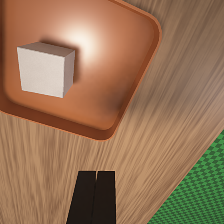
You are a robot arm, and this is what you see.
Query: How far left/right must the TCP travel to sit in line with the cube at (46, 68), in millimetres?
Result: left: 46 millimetres
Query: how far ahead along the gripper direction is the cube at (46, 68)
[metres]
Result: 0.052 metres
